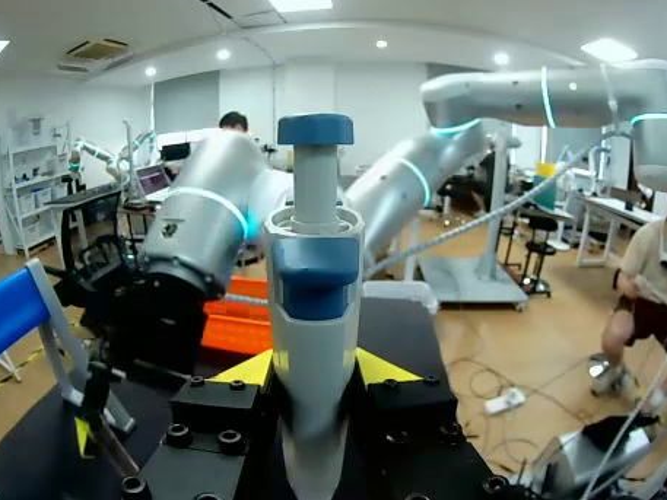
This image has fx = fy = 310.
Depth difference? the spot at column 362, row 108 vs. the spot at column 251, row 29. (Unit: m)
about 1.79 metres

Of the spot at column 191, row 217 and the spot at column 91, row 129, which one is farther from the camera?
the spot at column 91, row 129

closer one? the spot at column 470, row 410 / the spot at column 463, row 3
the spot at column 470, row 410

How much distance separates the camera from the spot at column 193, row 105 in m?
about 5.06 metres

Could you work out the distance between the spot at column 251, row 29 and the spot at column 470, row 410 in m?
about 4.26 metres

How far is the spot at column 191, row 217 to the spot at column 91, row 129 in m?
about 5.63 metres

